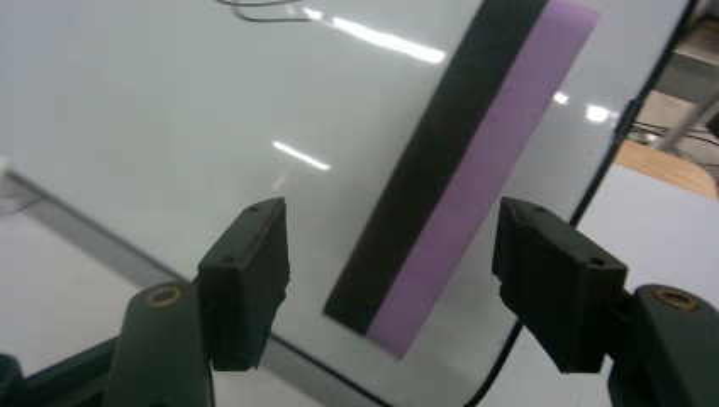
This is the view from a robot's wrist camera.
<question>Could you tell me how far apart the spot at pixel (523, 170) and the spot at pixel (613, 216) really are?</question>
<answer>8.5 inches.</answer>
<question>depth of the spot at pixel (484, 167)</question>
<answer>4.5 inches.</answer>
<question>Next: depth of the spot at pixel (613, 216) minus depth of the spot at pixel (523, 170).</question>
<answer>6.2 inches.</answer>
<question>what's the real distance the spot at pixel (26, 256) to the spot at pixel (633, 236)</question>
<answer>16.1 inches.</answer>
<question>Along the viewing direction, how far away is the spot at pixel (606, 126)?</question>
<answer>5.2 inches.</answer>
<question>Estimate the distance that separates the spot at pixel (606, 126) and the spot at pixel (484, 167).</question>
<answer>2.3 inches.</answer>
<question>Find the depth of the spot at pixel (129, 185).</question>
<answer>7.3 inches.</answer>
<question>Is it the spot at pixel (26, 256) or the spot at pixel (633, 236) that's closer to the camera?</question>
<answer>The spot at pixel (26, 256).</answer>
